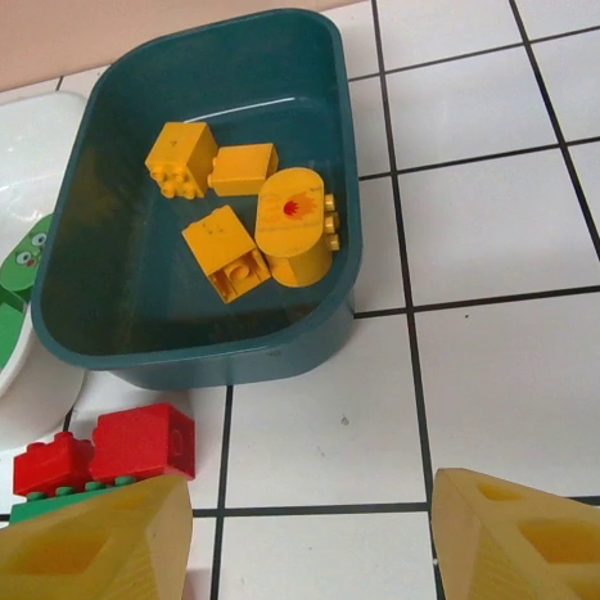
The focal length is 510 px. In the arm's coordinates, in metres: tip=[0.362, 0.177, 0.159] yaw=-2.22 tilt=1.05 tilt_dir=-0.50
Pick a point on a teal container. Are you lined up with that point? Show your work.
Teal container: pixel (125, 302)
Spot straight below the gripper: (396, 577)
Gap right in the picture ~ -0.145 m
Gap up in the picture ~ 0.153 m
Picture right, in the arm's axes = (cos(yaw), sin(yaw)) = (cos(-2.22), sin(-2.22)) = (-0.605, -0.797)
Picture up, in the arm's axes = (-sin(yaw), cos(yaw)) = (0.797, -0.605)
Move = gap right * picture right + gap up * picture up = -0.145 * (-0.605, -0.797) + 0.153 * (0.797, -0.605) = (0.210, 0.023) m
New position = tip + move = (0.362, 0.177) + (0.210, 0.023) = (0.572, 0.200) m
Length of the move = sqrt(0.210**2 + 0.023**2) = 0.211 m
Lined up (within 0.02 m)? 0.211 >= 0.02, so no
